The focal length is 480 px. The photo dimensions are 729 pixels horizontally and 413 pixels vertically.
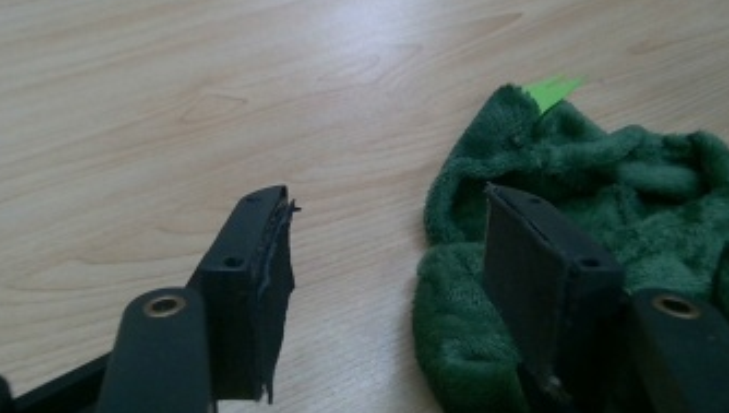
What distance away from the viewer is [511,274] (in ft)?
0.298

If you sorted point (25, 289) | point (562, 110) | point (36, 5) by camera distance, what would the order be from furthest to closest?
point (36, 5), point (562, 110), point (25, 289)

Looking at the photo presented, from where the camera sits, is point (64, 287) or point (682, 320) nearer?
point (682, 320)

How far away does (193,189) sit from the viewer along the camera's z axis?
0.190 metres

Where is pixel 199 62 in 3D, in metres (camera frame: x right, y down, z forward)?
(-0.082, -0.072, 0.231)

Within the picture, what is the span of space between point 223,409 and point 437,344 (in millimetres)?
70

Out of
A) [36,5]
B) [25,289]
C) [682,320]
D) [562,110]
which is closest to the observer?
[682,320]

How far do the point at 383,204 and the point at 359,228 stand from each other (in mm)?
15

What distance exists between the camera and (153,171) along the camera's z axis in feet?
0.631

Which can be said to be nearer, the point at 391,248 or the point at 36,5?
the point at 391,248

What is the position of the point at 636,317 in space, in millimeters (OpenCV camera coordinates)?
(37, 15, 67)

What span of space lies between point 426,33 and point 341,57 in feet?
0.172

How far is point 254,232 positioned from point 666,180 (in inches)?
7.12

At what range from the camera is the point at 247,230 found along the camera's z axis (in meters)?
0.082

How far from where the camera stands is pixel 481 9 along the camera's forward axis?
277 mm

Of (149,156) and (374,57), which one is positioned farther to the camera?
(374,57)

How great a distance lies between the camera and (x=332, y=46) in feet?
0.808

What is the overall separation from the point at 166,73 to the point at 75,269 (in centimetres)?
10.6

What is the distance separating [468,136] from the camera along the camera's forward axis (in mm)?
198

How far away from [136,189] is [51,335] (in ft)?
0.203

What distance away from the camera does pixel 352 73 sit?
0.776 ft

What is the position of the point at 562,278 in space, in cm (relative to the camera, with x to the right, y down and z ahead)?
(3.0, 1.1, 7.4)

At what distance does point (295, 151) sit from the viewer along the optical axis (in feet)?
0.675
